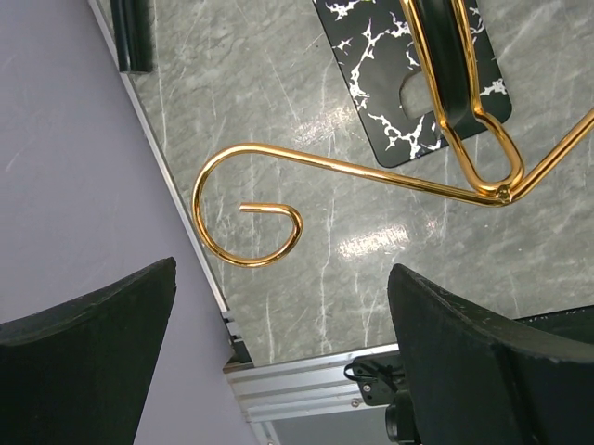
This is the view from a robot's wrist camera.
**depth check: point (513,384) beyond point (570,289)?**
No

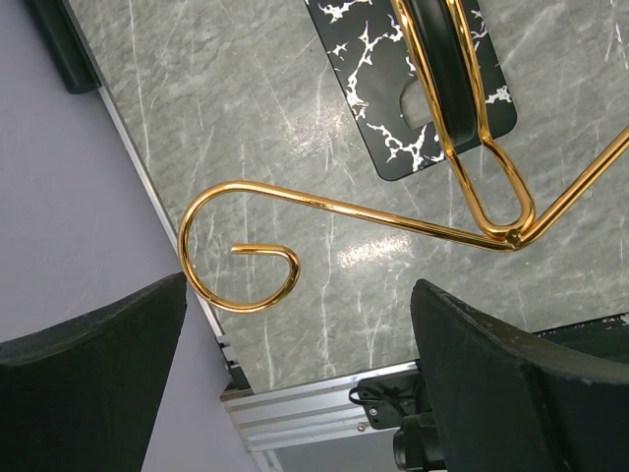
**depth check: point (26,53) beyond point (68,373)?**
Yes

